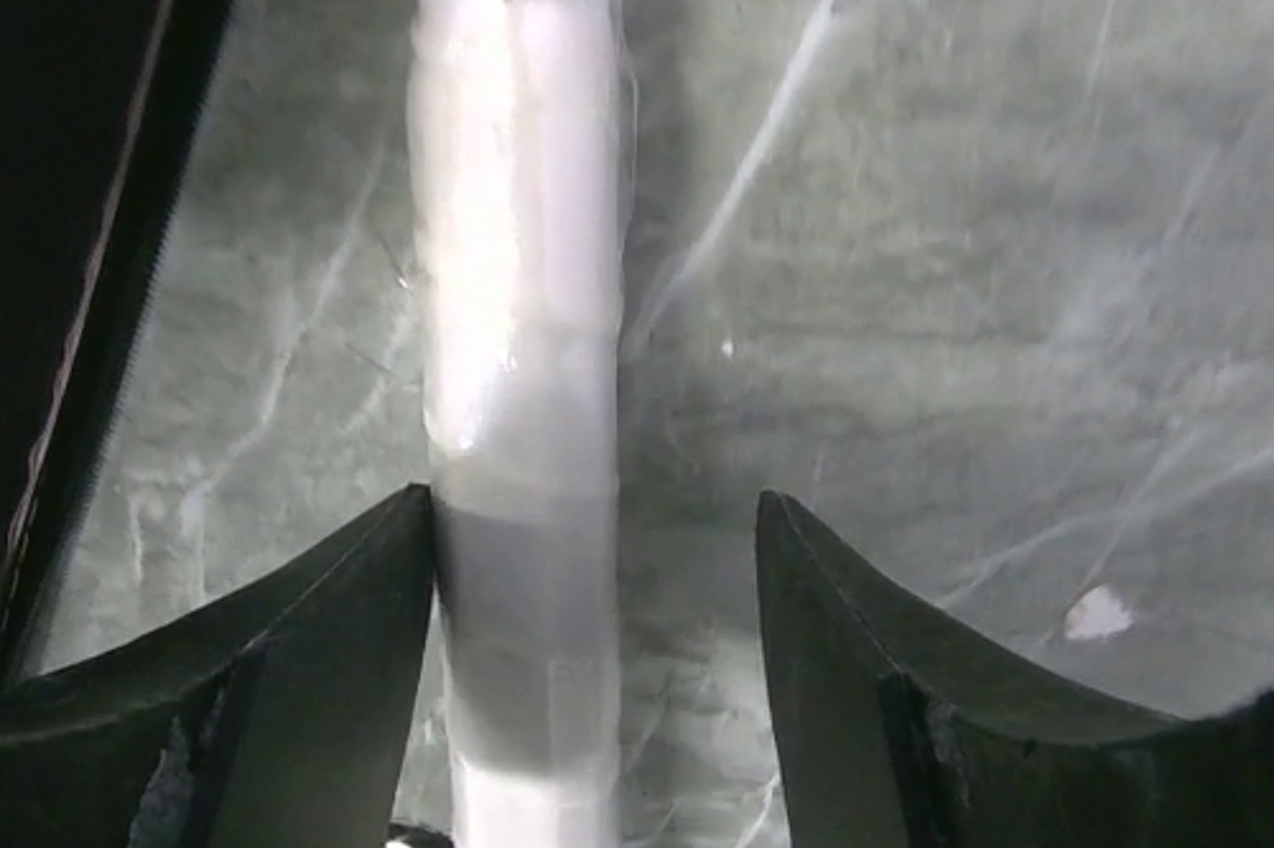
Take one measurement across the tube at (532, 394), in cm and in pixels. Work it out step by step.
Actual size ≈ 2.5 cm
Edges: (427, 396), (615, 393)
Size in pixels = √((615 − 427)² + (396 − 393)²) = 188 px
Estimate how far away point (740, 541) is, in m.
0.161
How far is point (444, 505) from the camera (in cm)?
13.9
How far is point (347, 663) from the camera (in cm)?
10.5
